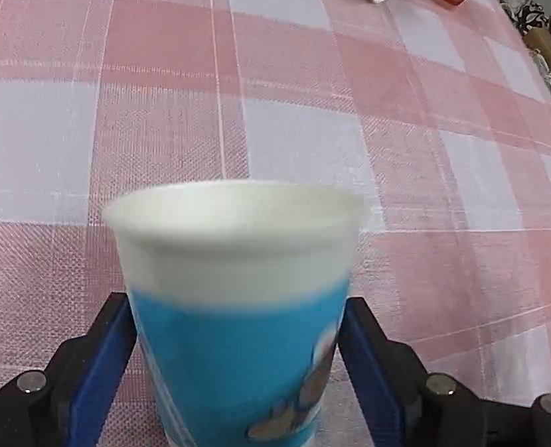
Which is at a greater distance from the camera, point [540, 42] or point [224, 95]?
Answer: point [540, 42]
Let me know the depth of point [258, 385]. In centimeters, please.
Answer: 9.5
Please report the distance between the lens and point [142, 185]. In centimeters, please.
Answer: 18.0
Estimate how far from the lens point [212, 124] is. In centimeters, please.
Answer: 20.6
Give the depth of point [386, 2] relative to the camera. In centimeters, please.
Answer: 32.3
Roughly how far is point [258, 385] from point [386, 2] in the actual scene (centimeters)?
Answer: 34.7
